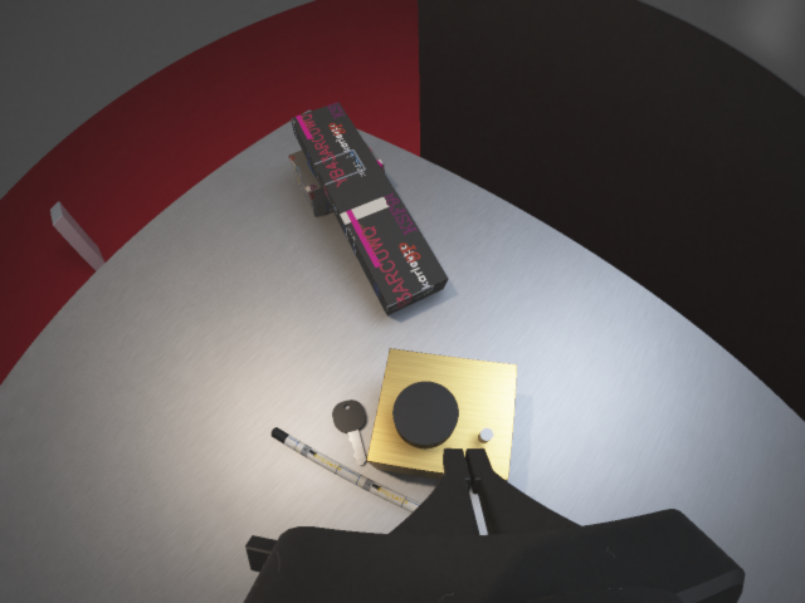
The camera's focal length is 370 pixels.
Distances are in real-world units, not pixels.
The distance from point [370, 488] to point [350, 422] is 0.05 m.
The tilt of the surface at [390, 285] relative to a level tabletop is 14°.
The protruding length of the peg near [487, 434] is 0.01 m.
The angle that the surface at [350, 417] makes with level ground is 0°.
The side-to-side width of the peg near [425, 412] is 0.04 m.
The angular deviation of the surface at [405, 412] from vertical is 90°.
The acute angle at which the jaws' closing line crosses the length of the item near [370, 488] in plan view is 23°.
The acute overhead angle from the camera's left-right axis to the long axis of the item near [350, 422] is 74°.
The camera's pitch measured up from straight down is 31°.
